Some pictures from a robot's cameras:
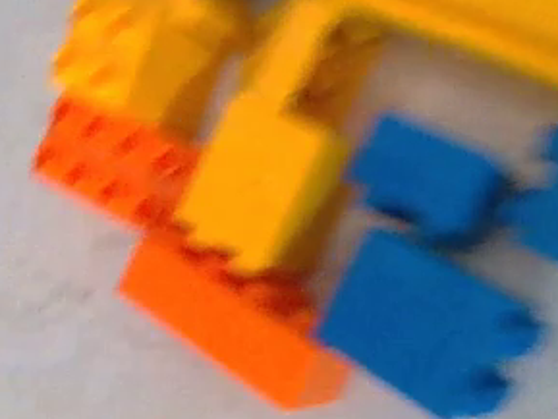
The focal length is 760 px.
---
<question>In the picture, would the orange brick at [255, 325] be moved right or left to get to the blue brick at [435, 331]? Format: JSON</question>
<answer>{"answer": "right"}</answer>
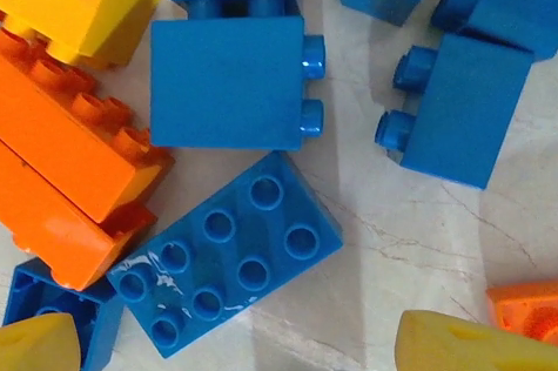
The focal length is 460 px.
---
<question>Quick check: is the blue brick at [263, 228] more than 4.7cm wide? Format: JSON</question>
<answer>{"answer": false}</answer>
